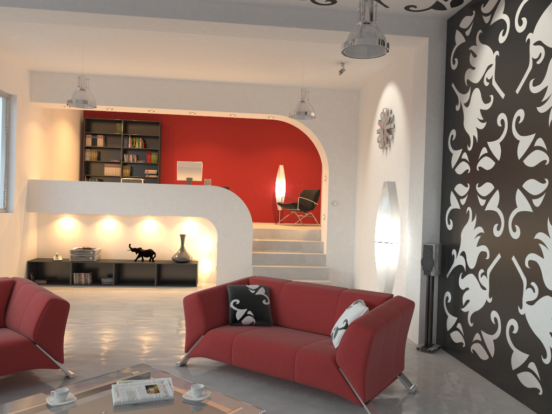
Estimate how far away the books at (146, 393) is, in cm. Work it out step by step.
Edge pixels: (111, 394), (173, 386)
True size ≈ 37.8 cm
Size in the image = √((173 - 111)² + (394 - 386)²) = 63 px
Focal length ≈ 480 px
Distance = focal length × true size / size in the image = 480 × 37.8 / 63 = 288.0 cm
